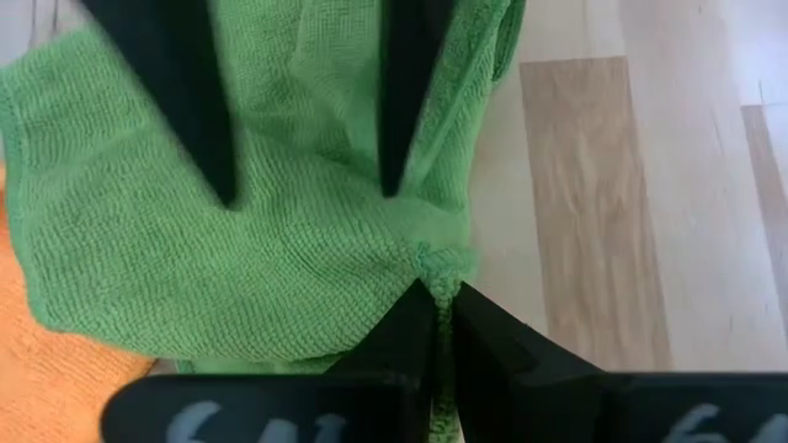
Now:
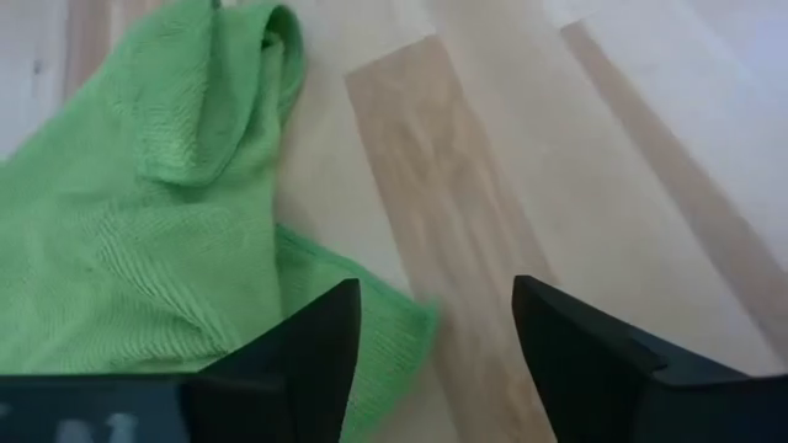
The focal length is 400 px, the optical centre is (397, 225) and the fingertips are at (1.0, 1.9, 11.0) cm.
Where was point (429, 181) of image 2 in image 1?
[584, 217]
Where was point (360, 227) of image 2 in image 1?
[510, 237]
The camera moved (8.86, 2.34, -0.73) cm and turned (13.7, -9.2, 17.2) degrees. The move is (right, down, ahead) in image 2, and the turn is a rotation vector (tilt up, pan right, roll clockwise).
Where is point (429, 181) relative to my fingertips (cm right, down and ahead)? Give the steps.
Match in image 1: (584, 217)
Lens distortion: small
Without the rotation = (584, 217) rotated by (-13.7, 9.2, -17.2) degrees = (673, 245)
Parallax in x = 673 - 429 = 244 px
Pixels from centre = 673 - 397 = 276 px
Depth = (focal length * move right - pixels from centre * move ahead) / parallax = (400 * 8.86 - 276 * (-0.73)) / 244 = (3544 - (-201.48)) / 244 = 3745.48 / 244 = 15.4 cm
Right of the camera = (x - centre x) * depth / focal length = (429 - 397) * 15.4 / 400 = 1.2 cm
Down from the camera = (y - centre y) * depth / focal length = (181 - 225) * 15.4 / 400 = -1.7 cm
Offset = (right, down, depth) - fingertips = (1.2, -1.7, 15.4) - (1.0, 1.9, 11.0) = (0.2, -3.6, 4.4) cm
Is that point where the fingertips would close? no
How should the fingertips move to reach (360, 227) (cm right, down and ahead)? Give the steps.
Match in image 1: (510, 237)
Lens distortion: small
Without the rotation = (510, 237) rotated by (-13.7, 9.2, -17.2) degrees = (600, 290)
Parallax in x = 600 - 360 = 240 px
Pixels from centre = 600 - 397 = 203 px
Depth = (focal length * move right - pixels from centre * move ahead) / parallax = (400 * 8.86 - 203 * (-0.73)) / 240 = (3544 - (-148.19)) / 240 = 3692.19 / 240 = 15.4 cm
Right of the camera = (x - centre x) * depth / focal length = (360 - 397) * 15.4 / 400 = -1.4 cm
Down from the camera = (y - centre y) * depth / focal length = (227 - 225) * 15.4 / 400 = 0.1 cm
Offset = (right, down, depth) - fingertips = (-1.4, 0.1, 15.4) - (1.0, 1.9, 11.0) = (-2.4, -1.8, 4.4) cm
Is that point where the fingertips would close? no
